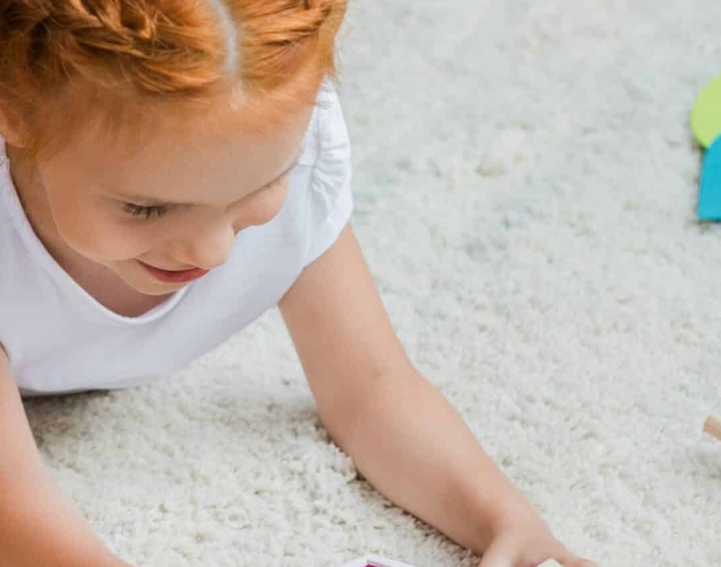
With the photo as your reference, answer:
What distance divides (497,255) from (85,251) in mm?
470

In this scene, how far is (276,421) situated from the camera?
1.15 meters

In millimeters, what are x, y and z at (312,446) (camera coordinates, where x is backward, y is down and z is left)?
(-1112, 108, 32)

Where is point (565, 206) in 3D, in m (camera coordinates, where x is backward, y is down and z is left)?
(-1.36, -0.06, -0.16)

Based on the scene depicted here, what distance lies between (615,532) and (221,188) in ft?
1.15

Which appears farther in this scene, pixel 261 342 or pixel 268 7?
pixel 261 342

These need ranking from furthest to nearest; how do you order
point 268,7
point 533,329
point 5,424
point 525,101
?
point 525,101
point 533,329
point 5,424
point 268,7

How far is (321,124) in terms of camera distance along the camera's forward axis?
1035mm

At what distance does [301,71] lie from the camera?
0.88 meters

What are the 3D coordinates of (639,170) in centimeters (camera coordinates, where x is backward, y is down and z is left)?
(-139, -9, -23)

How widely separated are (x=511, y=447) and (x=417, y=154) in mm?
391

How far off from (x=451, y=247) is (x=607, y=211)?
128mm

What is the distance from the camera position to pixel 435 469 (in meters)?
1.04

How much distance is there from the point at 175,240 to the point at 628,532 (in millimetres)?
349

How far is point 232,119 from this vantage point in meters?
0.85

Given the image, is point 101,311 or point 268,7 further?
point 101,311

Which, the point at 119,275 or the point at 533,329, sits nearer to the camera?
the point at 119,275

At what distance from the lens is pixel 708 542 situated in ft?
3.36

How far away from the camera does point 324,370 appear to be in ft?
3.62

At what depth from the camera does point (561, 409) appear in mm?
1147

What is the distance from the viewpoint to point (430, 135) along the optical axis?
4.78 feet

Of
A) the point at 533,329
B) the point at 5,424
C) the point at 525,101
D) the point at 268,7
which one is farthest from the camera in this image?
the point at 525,101

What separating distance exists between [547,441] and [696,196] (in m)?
0.33
